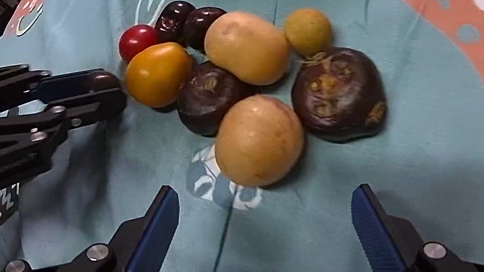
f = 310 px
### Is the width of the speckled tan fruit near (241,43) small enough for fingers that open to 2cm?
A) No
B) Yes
A) No

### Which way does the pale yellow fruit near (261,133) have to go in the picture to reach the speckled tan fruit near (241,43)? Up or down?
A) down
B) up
B) up

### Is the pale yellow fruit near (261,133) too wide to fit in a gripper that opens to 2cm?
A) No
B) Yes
B) Yes

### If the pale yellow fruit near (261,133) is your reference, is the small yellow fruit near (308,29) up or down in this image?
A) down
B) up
B) up

